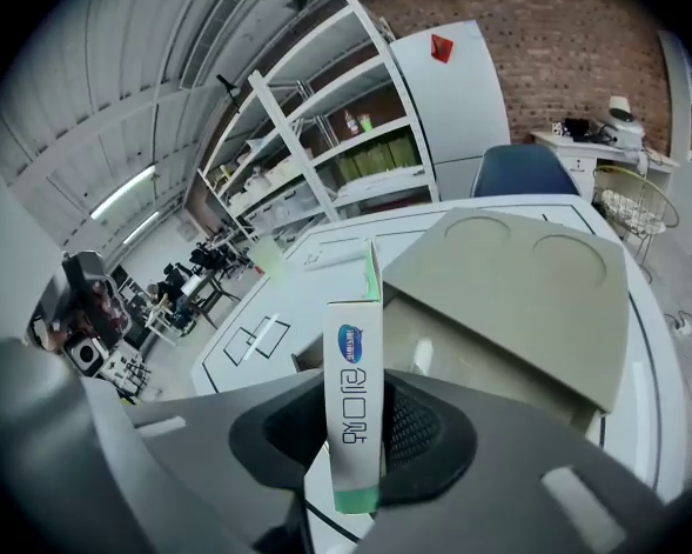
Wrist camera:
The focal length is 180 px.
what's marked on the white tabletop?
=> The white tabletop has black lines on it, including outlined rectangles.
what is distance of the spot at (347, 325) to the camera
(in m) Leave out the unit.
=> 0.076
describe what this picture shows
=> A fisheye view of a gripper holding a slim white and green carton over a white table with a beige box-like container, with shelves and a brick wall behind.
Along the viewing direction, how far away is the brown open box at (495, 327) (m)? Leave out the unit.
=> 0.113
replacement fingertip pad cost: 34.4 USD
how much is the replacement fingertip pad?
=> 34.4 USD
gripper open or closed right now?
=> Closed on an object
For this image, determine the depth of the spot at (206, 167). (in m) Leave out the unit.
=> 2.068
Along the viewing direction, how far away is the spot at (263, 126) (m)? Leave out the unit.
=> 1.928
